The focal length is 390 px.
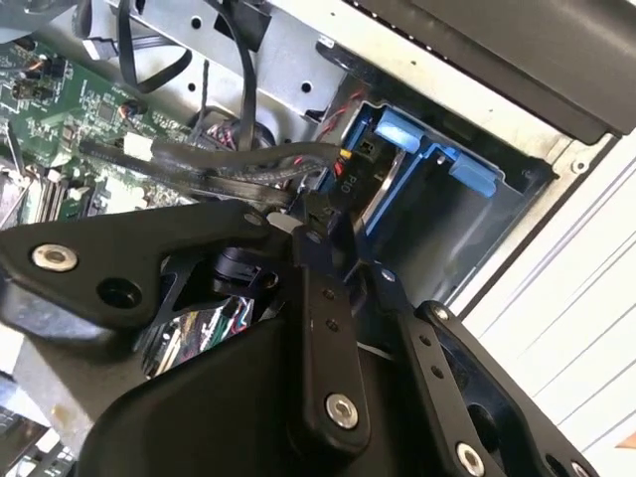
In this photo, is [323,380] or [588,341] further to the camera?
[588,341]

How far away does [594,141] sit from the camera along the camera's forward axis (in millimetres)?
119

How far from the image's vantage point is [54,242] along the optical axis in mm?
71

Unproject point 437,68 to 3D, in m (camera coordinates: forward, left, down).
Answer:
(0.118, -0.036, -0.051)

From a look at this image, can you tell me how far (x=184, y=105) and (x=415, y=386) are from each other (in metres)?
0.278

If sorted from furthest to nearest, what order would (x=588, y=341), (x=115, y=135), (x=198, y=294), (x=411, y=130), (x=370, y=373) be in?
(x=588, y=341), (x=115, y=135), (x=411, y=130), (x=198, y=294), (x=370, y=373)

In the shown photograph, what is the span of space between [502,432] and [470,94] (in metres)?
0.093

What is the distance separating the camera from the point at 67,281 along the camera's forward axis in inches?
2.58

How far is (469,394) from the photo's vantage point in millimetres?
99

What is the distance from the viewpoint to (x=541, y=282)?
0.317m

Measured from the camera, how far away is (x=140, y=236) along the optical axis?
3.28 inches

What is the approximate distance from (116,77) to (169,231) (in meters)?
0.258

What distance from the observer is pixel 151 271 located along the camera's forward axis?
0.250 ft

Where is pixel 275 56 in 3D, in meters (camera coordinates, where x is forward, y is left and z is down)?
(0.188, 0.020, -0.088)

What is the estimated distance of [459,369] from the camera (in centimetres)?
10.2

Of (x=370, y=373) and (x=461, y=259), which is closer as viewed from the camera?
(x=370, y=373)

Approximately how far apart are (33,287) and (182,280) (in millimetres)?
36
